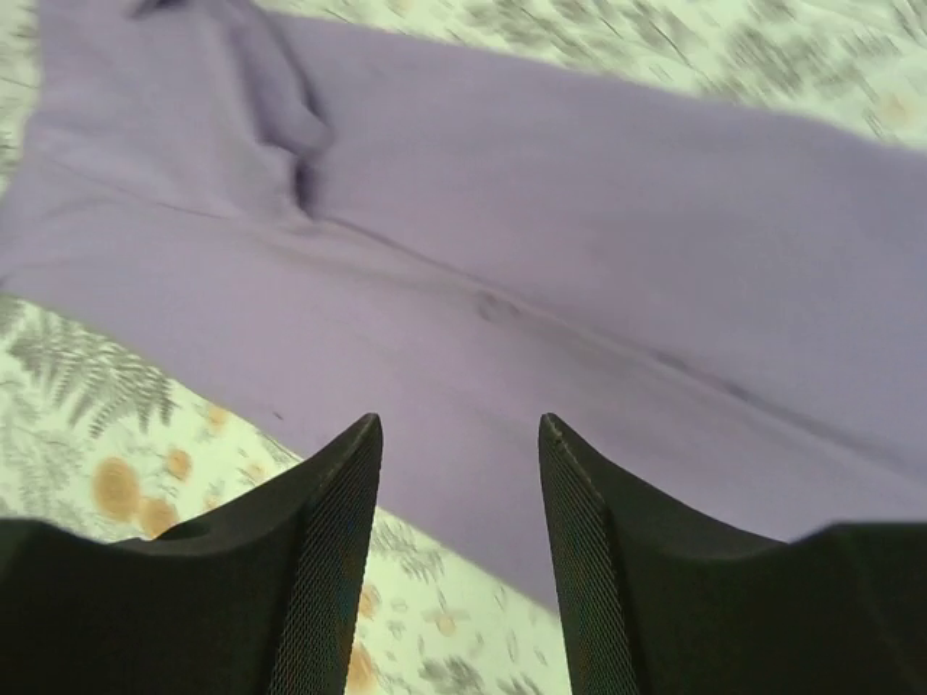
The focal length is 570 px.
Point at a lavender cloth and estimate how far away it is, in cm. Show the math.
Pixel: (333, 220)
Edge pixels: (424, 529), (524, 61)
Size in the image = √((524 − 424)² + (529 − 61)²) = 479 px
True size ≈ 22.8 cm
Depth = focal length × true size / size in the image = 570 × 22.8 / 479 = 27.1 cm
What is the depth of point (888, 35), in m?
0.213
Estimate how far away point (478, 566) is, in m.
0.272
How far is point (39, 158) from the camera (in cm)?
37.5
